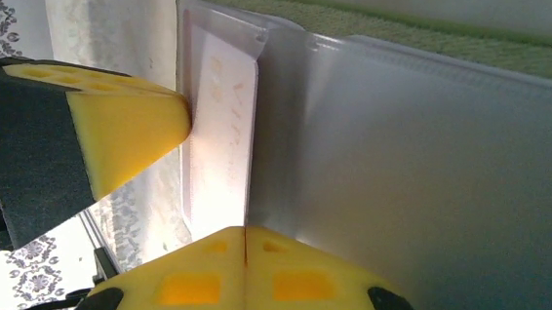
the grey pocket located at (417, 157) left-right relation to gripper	right
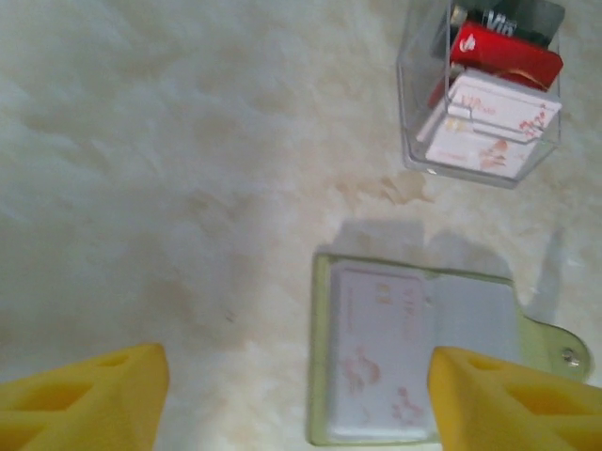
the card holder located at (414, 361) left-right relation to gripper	right
